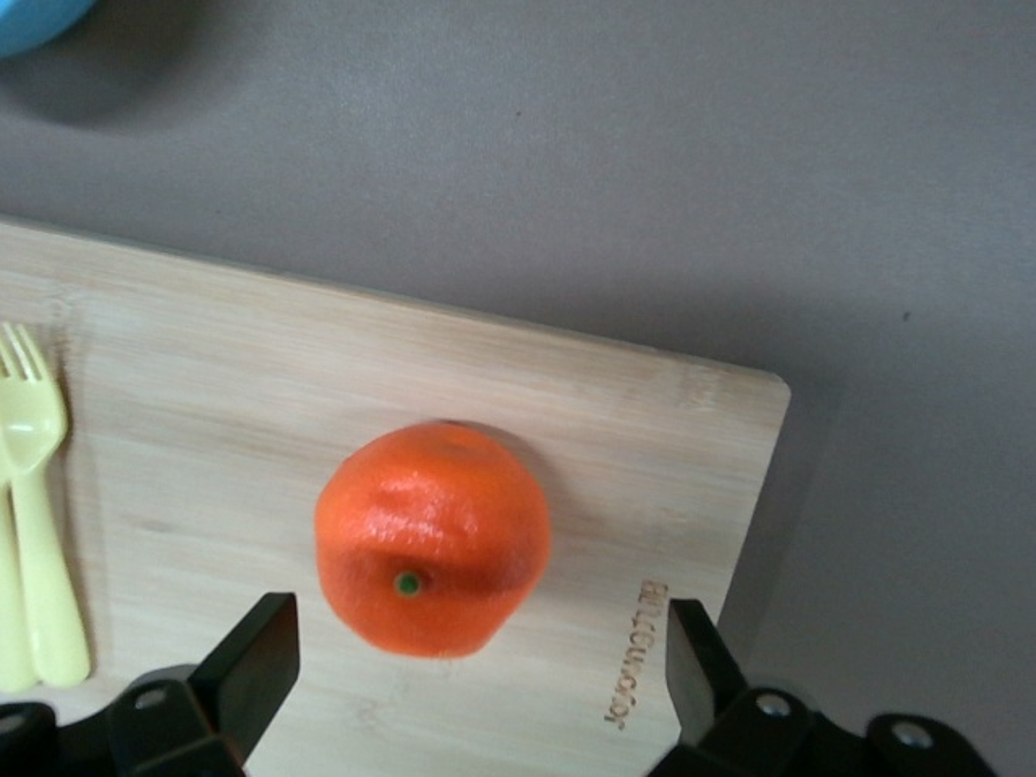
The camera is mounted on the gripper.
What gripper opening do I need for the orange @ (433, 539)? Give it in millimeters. Somewhere near 70 millimeters.
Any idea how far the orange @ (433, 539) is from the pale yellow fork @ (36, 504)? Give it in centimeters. Straight line: 17.5 centimeters.
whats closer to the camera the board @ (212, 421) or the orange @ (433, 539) The orange is the nearer one.
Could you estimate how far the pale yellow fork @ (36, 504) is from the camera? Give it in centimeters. Looks like 24.2 centimeters.
